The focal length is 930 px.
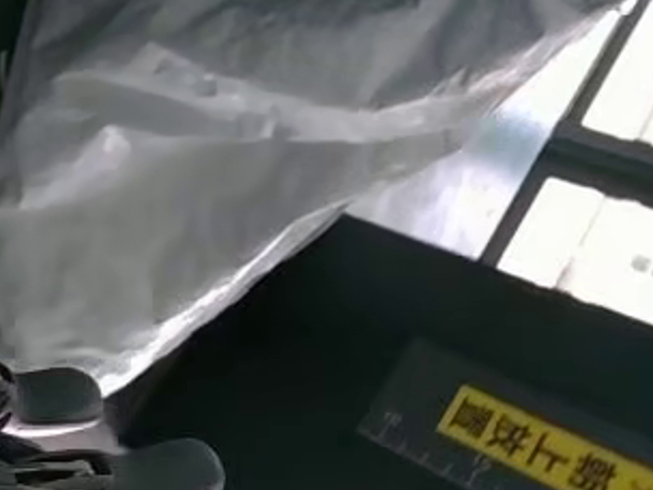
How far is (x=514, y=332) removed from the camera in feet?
1.132

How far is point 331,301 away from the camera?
1.193 feet

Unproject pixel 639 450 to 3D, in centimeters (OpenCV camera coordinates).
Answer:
(9.9, 6.7, 31.8)

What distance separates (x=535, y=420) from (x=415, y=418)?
0.040 meters

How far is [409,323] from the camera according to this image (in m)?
0.353

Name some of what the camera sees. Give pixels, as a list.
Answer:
- parcel (293, 61)

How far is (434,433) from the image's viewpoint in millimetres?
333

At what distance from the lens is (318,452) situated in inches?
13.31

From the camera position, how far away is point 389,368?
0.347 meters

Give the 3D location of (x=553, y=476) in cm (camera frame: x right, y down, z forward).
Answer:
(7.3, 7.6, 31.9)

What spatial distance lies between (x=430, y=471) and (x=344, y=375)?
47 mm

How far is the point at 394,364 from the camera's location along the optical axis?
1.141 feet

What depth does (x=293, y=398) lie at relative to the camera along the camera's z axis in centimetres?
34.9
